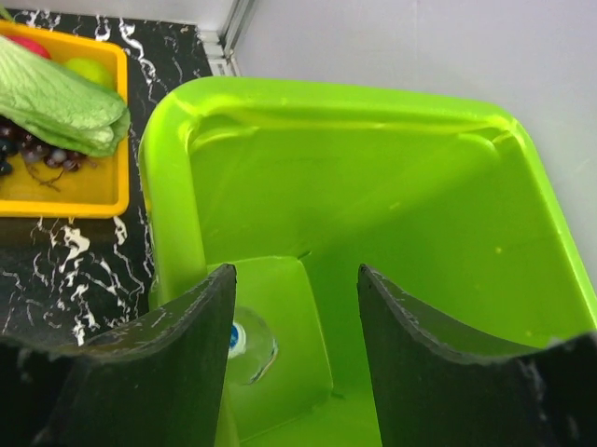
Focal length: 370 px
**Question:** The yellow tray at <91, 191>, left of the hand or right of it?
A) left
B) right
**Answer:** A) left

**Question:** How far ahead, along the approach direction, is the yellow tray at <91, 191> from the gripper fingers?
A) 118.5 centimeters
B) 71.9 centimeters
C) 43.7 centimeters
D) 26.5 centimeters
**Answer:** D) 26.5 centimeters

